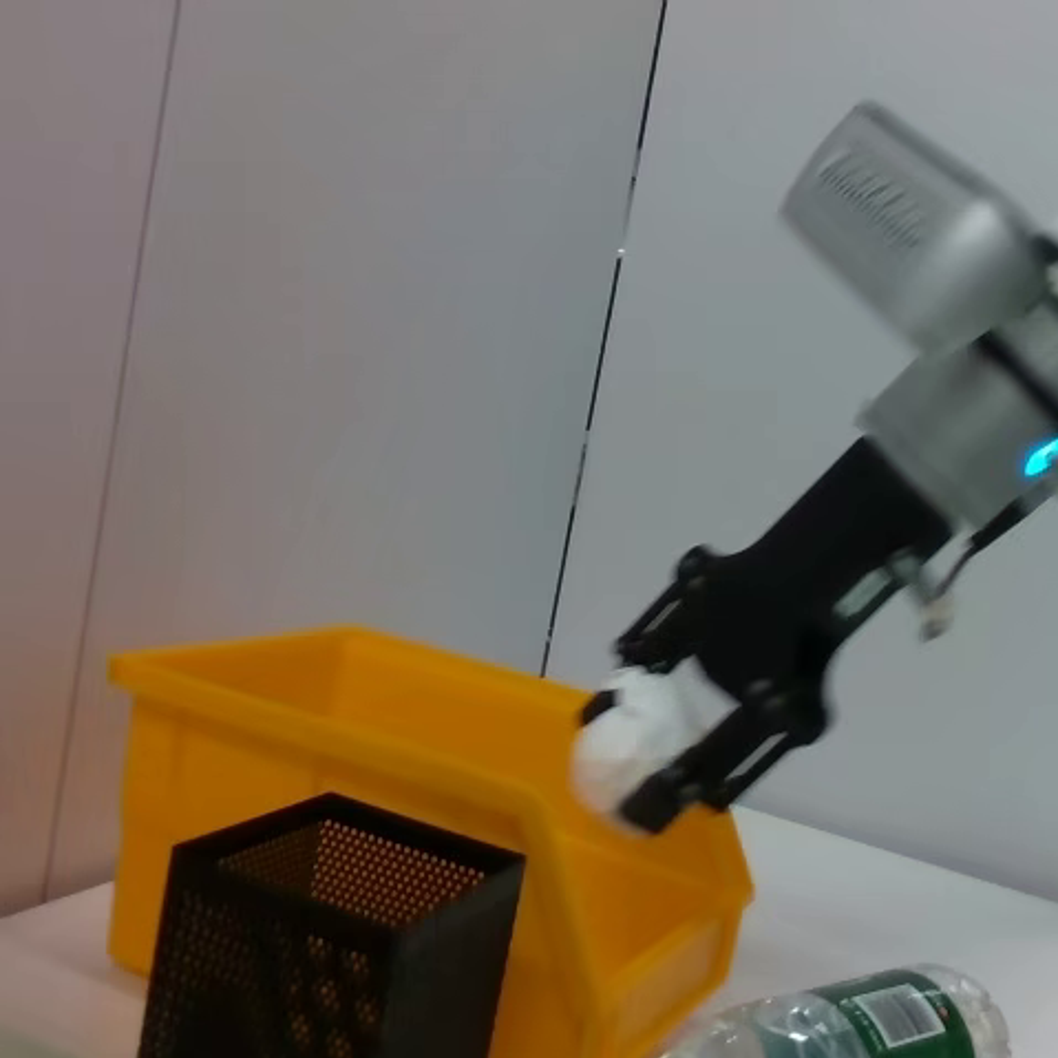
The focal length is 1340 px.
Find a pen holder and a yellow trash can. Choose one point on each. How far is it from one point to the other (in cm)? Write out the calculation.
Pen holder: pixel (334, 953), depth ≈ 33.6 cm
Yellow trash can: pixel (400, 754), depth ≈ 44.1 cm
Offset across the image ≈ 3.3 cm
Depth offset = 44.1 − 33.6 = 10.5 cm
Straight-line distance = √(offset across the image² + depth offset²) = √(3.3² + 10.5²) = 11.0 cm
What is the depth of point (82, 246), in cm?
51.4
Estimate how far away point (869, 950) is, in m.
0.672
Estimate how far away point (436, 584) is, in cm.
78.1
